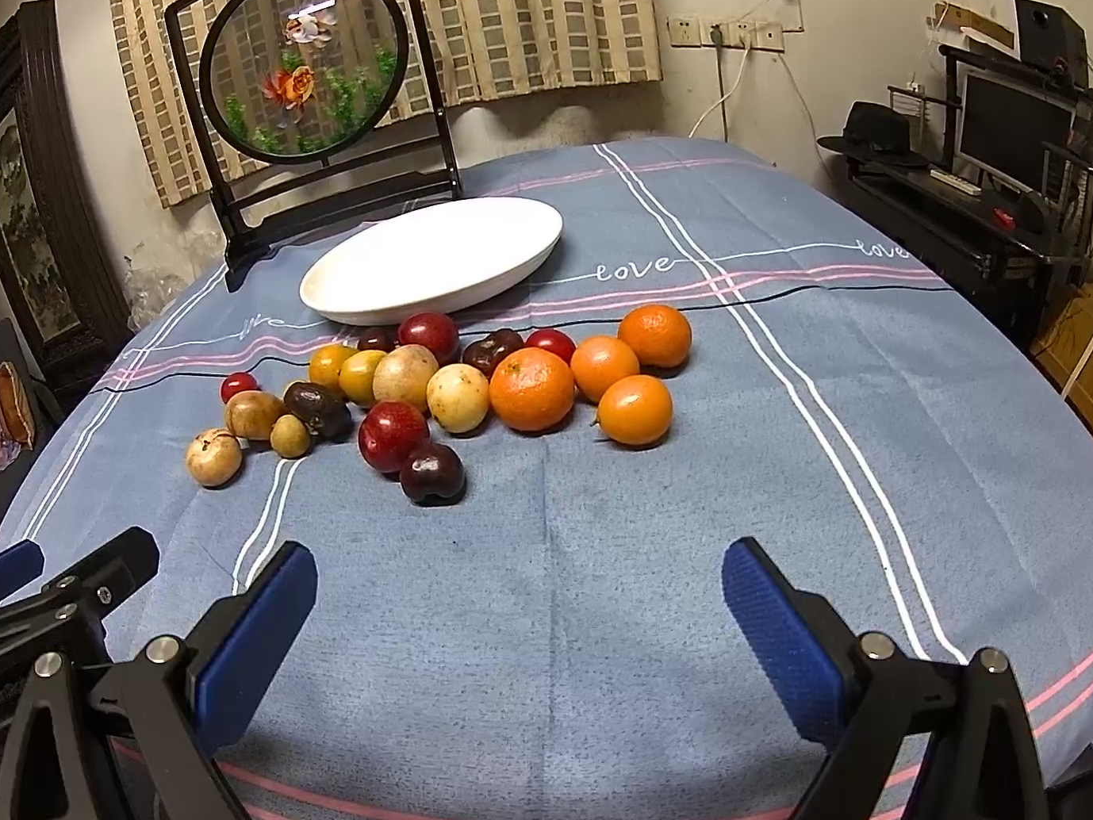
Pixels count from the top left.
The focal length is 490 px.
To reach the white oval dish at (446,258) in this image, which way should the smooth orange fruit at (530,386) go vertically?
Answer:
up
does moving the smooth orange fruit at (530,386) to the blue cloth at (521,705) mean bringing it closer to the camera or farther from the camera?
Answer:
closer
In the camera's frame, what displacement brings the white oval dish at (446,258) to where the blue cloth at (521,705) is? Give left/right, up/down and forward/back. Measure in millimetres.
Answer:
right: 76 mm, down: 257 mm and back: 321 mm
Is a finger opening of 90 mm too small for the smooth orange fruit at (530,386)? Answer yes or no.
Answer:
no
